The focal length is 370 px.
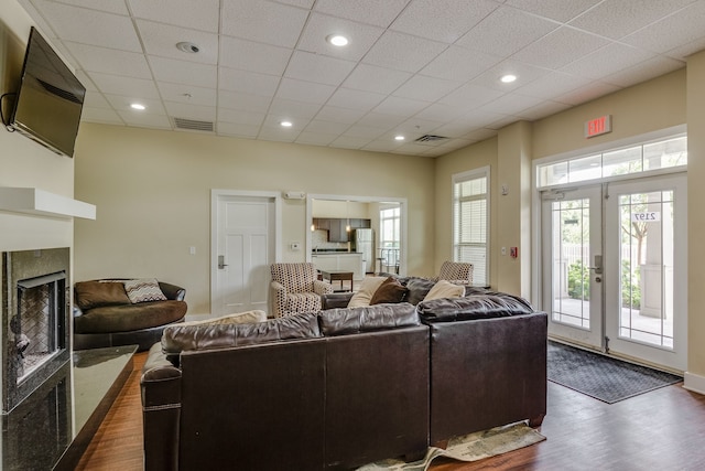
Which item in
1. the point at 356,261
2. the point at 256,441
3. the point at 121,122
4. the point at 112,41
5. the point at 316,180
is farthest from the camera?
the point at 356,261

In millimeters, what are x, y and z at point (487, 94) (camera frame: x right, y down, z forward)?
(1512, -1579, 4148)

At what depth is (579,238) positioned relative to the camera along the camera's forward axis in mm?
4551

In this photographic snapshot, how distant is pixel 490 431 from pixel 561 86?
3.47 metres

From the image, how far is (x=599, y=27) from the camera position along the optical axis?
282cm

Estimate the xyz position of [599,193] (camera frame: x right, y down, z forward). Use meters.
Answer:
(2.87, -0.49, 4.30)

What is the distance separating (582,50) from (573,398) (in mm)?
2934

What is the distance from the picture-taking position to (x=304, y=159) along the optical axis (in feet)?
20.8

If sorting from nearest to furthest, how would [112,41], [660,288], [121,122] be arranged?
1. [112,41]
2. [660,288]
3. [121,122]

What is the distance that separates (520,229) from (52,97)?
16.8 ft

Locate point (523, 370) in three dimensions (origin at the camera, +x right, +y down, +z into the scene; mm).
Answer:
(1166, 915, 2521)

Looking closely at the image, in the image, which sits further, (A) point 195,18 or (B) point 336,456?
(A) point 195,18

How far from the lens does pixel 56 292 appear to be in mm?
3303

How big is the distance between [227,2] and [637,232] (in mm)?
4395

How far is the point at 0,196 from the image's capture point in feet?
6.80

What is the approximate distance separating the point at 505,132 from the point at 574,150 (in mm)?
1084

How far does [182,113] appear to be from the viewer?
477 centimetres

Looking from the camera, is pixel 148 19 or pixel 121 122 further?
pixel 121 122

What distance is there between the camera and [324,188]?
646 centimetres

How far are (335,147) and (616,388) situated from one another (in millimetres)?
5078

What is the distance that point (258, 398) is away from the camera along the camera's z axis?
1875 mm

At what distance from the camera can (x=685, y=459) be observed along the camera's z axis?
2.23 metres

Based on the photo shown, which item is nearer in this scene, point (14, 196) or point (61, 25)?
point (14, 196)
